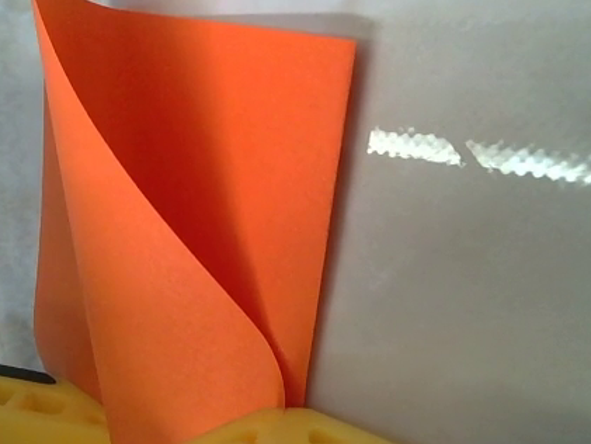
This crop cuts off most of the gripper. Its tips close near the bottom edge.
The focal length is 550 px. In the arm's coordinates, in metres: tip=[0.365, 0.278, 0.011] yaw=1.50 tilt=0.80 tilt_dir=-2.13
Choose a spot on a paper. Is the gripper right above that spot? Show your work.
Paper: at (214, 196)
Spot straight below the gripper: (293, 433)
Error right in the picture: about -0.012 m
Error up in the picture: about 0.041 m
Picture right, in the arm's axes = (cos(yaw), sin(yaw)) = (cos(1.50), sin(1.50)) = (0.071, 0.997)
Picture up, in the arm's axes = (-sin(yaw), cos(yaw)) = (-0.997, 0.071)
Move = error right * picture right + error up * picture up = -0.012 * (0.071, 0.997) + 0.041 * (-0.997, 0.071) = (-0.042, -0.009) m
New position = tip + move = (0.365, 0.278) + (-0.042, -0.009) = (0.323, 0.269) m
Length of the move = sqrt((-0.042)^2 + (-0.009)^2) = 0.043 m
Lined up (within 0.02 m)? 0.043 >= 0.02, so no
